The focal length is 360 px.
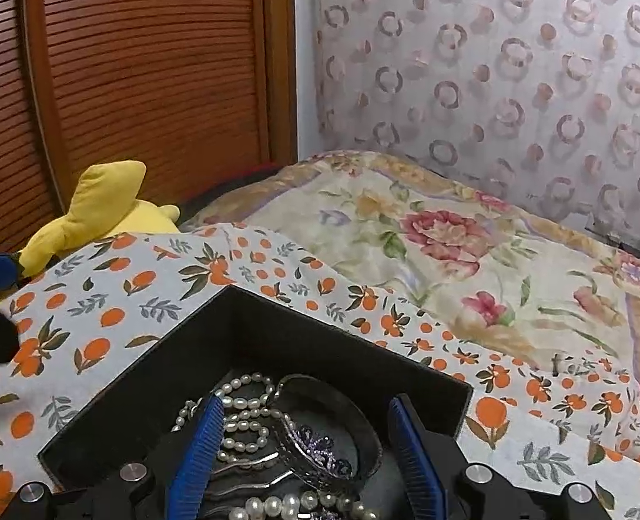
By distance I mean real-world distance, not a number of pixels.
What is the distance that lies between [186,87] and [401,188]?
2.356 ft

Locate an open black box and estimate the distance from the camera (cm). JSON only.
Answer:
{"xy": [343, 339], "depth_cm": 15.3}

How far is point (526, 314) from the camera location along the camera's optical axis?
668 millimetres

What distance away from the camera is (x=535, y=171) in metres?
1.585

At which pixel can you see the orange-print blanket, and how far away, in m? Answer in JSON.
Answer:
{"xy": [102, 328], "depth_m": 0.232}

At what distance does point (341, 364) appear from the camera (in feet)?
0.519

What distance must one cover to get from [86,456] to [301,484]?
0.313 feet

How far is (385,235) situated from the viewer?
2.953 ft

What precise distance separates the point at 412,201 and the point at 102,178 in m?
0.886

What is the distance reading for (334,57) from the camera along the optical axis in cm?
186.7

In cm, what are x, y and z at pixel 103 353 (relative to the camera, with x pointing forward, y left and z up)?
(21.2, 15.0, -6.0)

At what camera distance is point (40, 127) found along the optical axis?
549 mm

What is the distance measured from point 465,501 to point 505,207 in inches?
47.00

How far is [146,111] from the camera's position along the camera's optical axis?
0.777 m

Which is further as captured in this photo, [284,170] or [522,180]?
[522,180]

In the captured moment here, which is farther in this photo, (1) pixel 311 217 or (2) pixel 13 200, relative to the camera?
(1) pixel 311 217

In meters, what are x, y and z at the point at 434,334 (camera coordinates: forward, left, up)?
(0.599, -0.201, -0.126)

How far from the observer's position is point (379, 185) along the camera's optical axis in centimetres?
112.8

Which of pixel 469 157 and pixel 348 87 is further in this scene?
pixel 348 87
